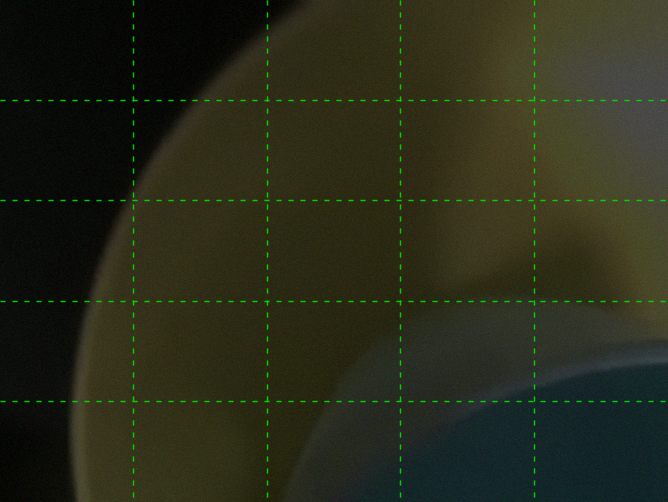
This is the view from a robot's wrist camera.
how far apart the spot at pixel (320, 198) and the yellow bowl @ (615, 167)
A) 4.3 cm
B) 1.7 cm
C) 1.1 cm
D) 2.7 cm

A) 4.3 cm

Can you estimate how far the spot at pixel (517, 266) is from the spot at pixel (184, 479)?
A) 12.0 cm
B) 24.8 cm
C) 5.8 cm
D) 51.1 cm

C) 5.8 cm

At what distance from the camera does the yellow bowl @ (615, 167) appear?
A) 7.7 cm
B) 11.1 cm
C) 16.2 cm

C) 16.2 cm

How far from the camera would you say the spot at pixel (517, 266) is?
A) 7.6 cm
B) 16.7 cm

B) 16.7 cm

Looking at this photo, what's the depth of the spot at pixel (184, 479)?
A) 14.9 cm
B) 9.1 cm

A) 14.9 cm

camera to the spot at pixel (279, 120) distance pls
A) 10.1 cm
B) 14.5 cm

B) 14.5 cm

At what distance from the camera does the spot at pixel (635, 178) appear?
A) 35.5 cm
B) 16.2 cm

B) 16.2 cm

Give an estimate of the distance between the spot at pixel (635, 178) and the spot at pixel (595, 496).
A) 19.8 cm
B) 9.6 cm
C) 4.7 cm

C) 4.7 cm

